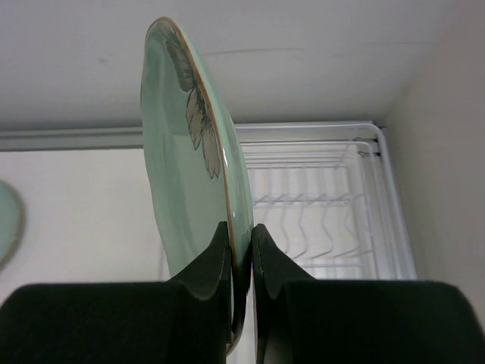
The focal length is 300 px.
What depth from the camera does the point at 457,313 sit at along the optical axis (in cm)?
3.2

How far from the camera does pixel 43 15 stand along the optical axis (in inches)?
14.58

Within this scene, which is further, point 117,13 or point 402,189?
point 402,189

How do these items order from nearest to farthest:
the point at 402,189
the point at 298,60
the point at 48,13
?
the point at 48,13 → the point at 298,60 → the point at 402,189

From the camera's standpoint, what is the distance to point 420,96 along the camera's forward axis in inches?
18.54

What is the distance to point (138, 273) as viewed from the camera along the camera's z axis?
47.0cm

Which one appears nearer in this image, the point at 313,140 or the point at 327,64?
the point at 327,64

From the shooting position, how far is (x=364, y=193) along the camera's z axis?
0.51 metres

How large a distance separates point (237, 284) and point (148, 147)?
187mm

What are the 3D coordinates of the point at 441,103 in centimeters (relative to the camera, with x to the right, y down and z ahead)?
(27.5, -11.7, 41.8)

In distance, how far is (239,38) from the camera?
41.5cm

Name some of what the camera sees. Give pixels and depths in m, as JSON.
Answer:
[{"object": "lifted plate", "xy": [191, 189], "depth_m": 0.213}]

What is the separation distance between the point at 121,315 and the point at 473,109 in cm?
45.2

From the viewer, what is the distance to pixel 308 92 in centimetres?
52.1

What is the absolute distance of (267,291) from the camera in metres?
0.07

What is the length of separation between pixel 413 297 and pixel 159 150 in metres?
0.24

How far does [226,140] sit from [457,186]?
402mm

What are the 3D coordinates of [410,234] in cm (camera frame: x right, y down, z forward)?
(26.8, 8.1, 48.9)
